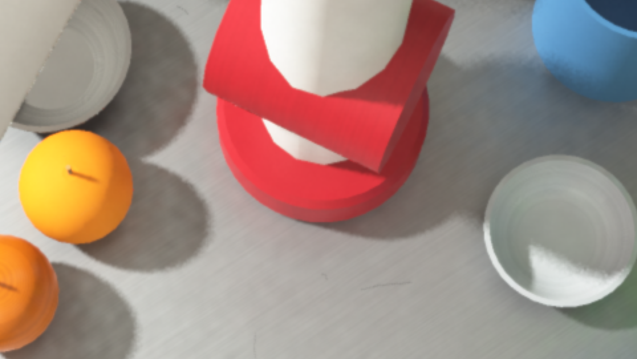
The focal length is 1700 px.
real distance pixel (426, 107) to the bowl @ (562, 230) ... 10.0 cm
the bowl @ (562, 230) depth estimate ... 92.5 cm
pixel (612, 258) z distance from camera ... 91.5 cm
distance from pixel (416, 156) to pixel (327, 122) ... 11.7 cm
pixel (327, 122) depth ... 80.0 cm
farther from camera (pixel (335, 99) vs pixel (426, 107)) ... pixel (426, 107)
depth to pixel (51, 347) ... 90.3 cm
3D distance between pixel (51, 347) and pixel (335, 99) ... 22.6 cm
